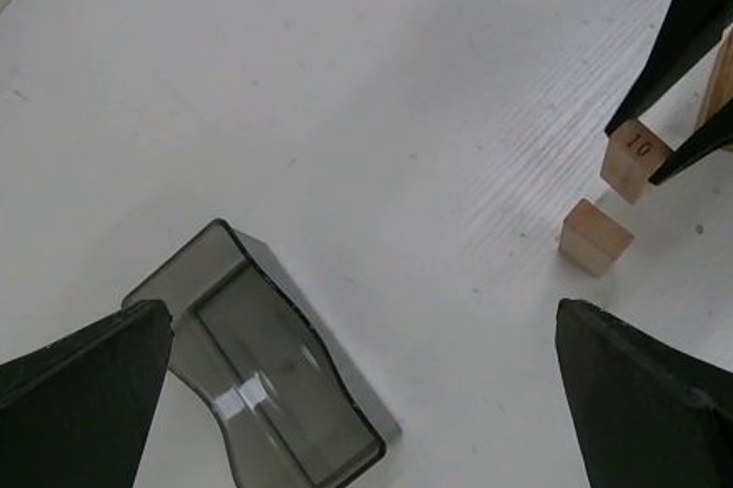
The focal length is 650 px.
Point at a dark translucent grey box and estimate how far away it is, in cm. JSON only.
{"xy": [260, 375], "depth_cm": 41.5}
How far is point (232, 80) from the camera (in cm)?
45.0
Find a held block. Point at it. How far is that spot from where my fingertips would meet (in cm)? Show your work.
Where the fingertips would meet: at (357, 313), depth ≈ 14.9 cm
Held block: at (638, 145), depth ≈ 28.3 cm
Forward = object depth − fingertip depth = 28.3 − 14.9 = 13.4 cm
Right of the fingertips ≈ 11.7 cm
Down from the fingertips ≈ -5.8 cm
Distance = √(forward² + right² + down²) = √(13.4² + 11.7² + (-5.8)²) = 18.7 cm
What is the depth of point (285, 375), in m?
0.41
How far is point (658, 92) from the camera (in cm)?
27.5
